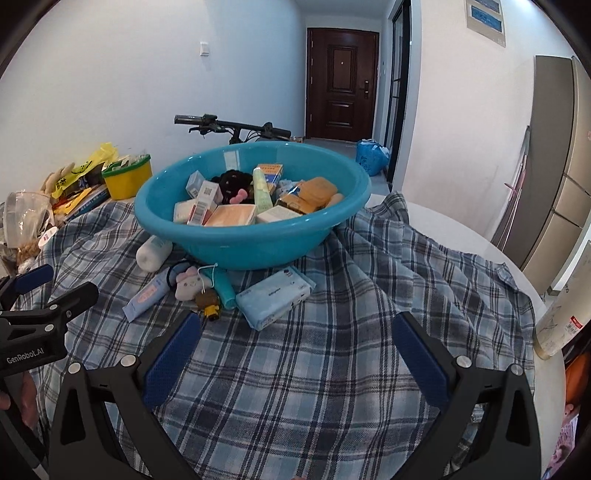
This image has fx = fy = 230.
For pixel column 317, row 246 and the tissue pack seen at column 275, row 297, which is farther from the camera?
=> Pixel column 317, row 246 is farther.
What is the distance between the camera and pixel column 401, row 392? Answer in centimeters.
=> Maybe 14.4 cm.
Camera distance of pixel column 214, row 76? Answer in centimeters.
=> About 107.4 cm from the camera.
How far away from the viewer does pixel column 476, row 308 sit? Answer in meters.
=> The camera is 0.221 m from pixel column 476, row 308.
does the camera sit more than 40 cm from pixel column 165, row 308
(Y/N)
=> N
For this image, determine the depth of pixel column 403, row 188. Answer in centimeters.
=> It's 140.4 cm away.
